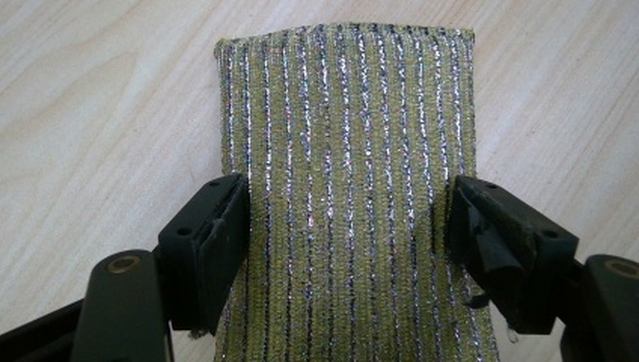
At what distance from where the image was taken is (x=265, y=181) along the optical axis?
3.93 inches

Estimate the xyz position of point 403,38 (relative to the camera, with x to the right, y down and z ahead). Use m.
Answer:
(0.027, -0.046, 0.105)

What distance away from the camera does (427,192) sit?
0.327 ft

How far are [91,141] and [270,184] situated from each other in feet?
0.249

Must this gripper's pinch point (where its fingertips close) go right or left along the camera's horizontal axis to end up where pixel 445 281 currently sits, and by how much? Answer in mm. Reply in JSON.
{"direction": "right", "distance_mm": 28}

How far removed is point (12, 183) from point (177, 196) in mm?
61

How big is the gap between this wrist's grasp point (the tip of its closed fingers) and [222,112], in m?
0.054

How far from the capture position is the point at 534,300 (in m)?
0.065

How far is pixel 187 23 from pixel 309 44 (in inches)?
2.27

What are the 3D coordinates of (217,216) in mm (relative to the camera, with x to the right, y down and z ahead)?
(-24, 8, 77)

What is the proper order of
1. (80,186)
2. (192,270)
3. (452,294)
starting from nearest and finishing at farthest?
(192,270)
(452,294)
(80,186)

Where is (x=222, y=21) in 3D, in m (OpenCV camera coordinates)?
(-0.038, -0.063, 0.128)

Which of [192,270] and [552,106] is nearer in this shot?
[192,270]

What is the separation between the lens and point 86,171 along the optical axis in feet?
0.395

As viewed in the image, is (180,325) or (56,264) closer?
(180,325)

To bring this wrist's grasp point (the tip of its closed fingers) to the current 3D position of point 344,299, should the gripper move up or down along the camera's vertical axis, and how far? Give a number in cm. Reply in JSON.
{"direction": "down", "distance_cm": 2.7}

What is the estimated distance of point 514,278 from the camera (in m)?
0.067

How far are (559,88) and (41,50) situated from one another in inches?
7.94

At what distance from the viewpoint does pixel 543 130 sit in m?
0.124

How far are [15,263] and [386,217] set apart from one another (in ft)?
0.430

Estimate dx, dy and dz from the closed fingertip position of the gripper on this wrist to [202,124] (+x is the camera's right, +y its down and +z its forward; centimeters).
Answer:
(-5.4, -2.9, 1.0)

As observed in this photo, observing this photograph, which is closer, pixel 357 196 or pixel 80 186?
pixel 357 196

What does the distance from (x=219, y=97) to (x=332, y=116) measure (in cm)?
4.5

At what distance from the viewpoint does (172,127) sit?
0.403 ft

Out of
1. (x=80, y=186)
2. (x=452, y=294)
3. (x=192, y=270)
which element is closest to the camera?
(x=192, y=270)

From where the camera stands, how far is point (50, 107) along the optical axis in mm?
123

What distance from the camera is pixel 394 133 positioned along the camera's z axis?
101 mm
